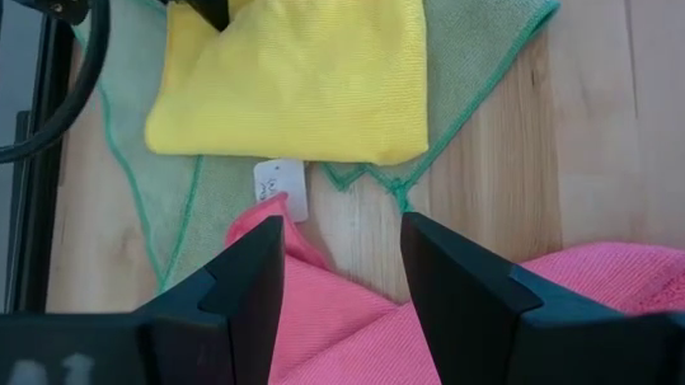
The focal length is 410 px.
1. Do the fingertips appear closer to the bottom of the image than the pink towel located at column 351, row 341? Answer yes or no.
no
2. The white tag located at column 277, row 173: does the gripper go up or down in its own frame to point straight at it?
down
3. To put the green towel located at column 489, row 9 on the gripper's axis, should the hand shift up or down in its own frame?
up
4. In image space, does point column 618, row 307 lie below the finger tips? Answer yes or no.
yes
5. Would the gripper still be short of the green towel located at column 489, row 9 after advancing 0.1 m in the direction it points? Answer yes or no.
yes
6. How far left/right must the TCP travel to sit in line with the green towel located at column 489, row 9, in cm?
11.1 cm to the right
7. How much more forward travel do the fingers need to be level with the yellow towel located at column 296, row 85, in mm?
177 mm
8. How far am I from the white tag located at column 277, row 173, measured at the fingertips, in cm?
18.6 cm
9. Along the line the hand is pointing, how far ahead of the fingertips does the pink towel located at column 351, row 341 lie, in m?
0.113 m
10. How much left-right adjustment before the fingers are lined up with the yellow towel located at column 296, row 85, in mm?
15 mm to the left
